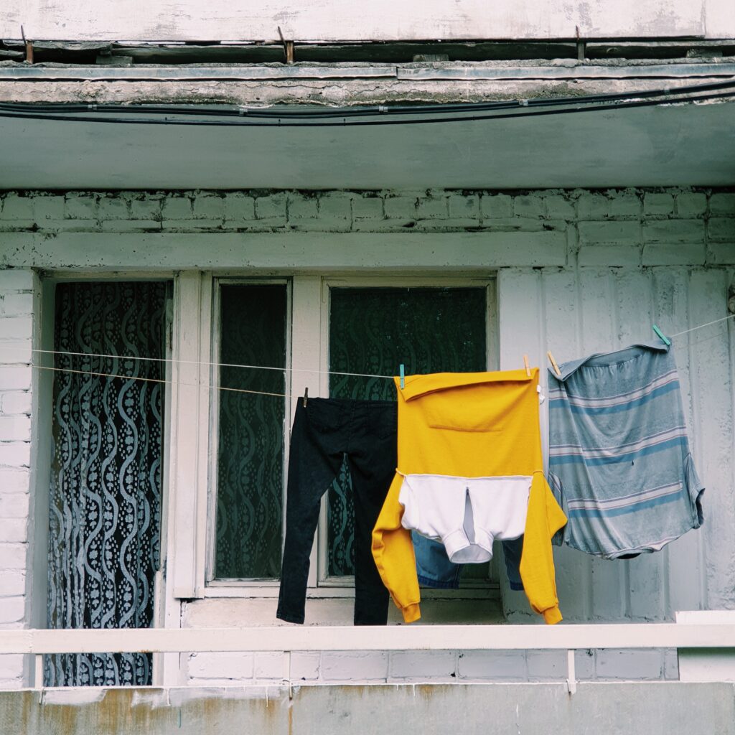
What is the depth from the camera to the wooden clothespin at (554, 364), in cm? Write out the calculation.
Opposite edges: (547, 351), (559, 377)
True size across the view ≈ 12.9 cm
Size in the image = √((559 − 547)² + (377 − 351)²) = 29 px
Focal length ≈ 940 px
Depth = focal length × true size / size in the image = 940 × 12.9 / 29 = 418.1 cm
